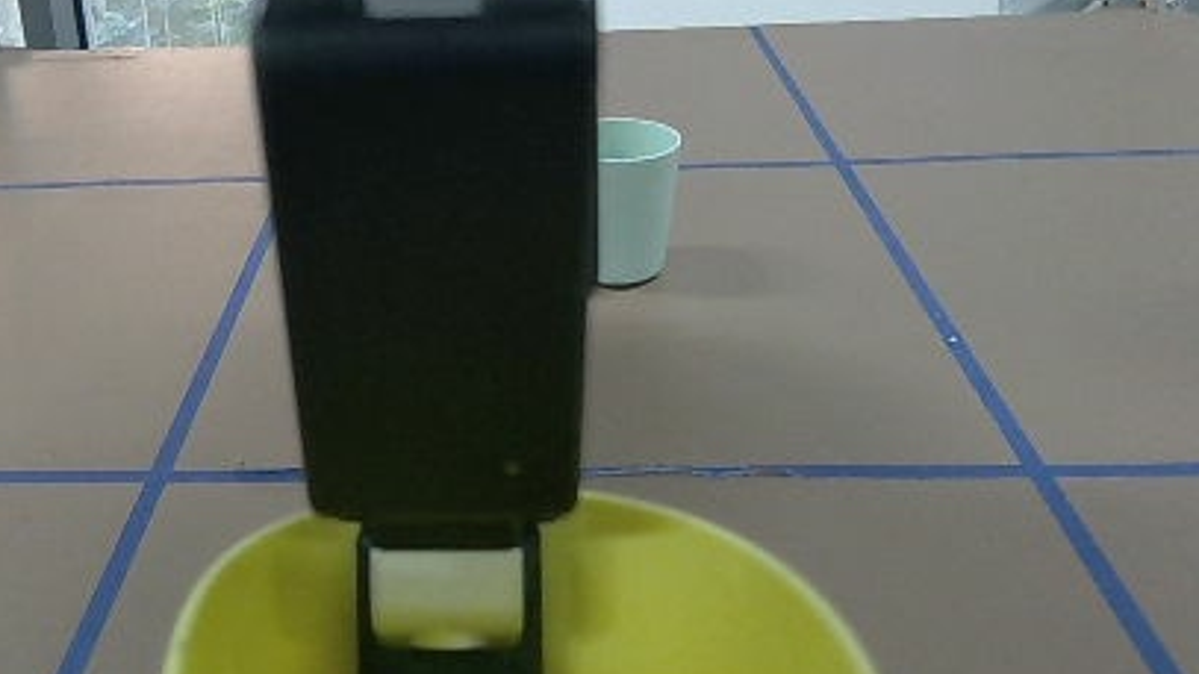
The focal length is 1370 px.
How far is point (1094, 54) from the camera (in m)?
1.203
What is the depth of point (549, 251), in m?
0.112
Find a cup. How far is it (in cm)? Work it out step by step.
Location: (634, 148)
Opposite edges: (639, 119), (639, 284)
Span in pixels = 284 − 119 = 165 px
Actual span ≈ 10.1 cm
Distance from the camera = focal length × actual span / span in pixels = 1370 × 10.1 / 165 = 83.9 cm
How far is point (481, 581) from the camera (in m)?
0.133
